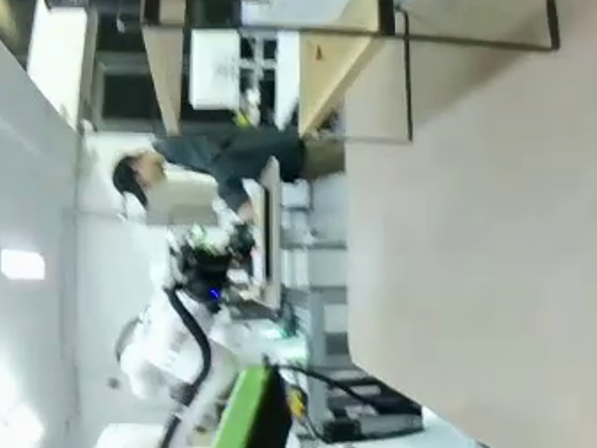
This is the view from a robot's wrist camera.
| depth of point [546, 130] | 55.0cm. |
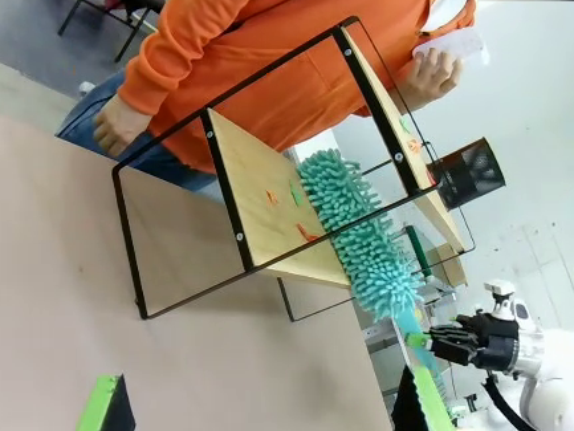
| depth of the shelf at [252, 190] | 55.5cm. |
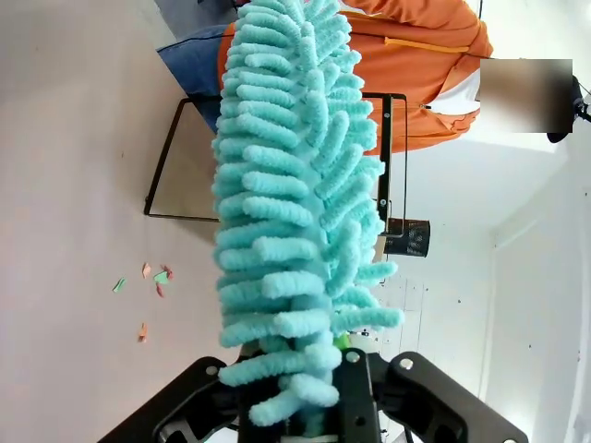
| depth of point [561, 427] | 157.0cm. |
